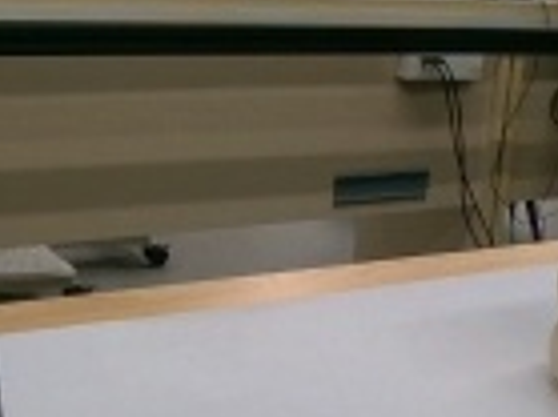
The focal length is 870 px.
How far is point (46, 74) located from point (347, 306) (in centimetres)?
106.3

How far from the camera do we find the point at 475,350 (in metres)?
0.45

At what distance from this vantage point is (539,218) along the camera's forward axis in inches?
80.75

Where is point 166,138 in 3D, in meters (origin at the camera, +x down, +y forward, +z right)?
(-0.119, 1.556, -0.193)

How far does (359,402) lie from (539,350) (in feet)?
0.39

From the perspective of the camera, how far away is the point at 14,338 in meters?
0.45

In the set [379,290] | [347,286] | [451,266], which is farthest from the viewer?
[451,266]

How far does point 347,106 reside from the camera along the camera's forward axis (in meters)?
1.66

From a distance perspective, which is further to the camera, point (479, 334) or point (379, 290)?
point (379, 290)

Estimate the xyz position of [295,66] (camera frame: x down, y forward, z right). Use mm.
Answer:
(-251, 1594, 32)

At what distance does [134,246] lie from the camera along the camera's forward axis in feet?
7.79

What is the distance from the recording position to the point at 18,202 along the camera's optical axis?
149.6 cm

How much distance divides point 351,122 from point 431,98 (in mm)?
174

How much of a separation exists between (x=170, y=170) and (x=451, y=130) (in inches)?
22.61

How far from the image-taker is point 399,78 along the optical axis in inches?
66.03

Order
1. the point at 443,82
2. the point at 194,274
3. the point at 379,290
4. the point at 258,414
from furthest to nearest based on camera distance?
1. the point at 194,274
2. the point at 443,82
3. the point at 379,290
4. the point at 258,414

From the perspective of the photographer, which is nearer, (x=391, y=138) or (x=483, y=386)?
(x=483, y=386)

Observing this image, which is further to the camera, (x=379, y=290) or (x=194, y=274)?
(x=194, y=274)

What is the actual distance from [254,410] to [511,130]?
152.5 cm

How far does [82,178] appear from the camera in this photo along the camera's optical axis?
152.3cm

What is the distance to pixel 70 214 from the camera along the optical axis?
153.5 cm

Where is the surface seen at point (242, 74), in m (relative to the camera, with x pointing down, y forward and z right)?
(-0.232, 1.566, -0.060)

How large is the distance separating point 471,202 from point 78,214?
79.9cm
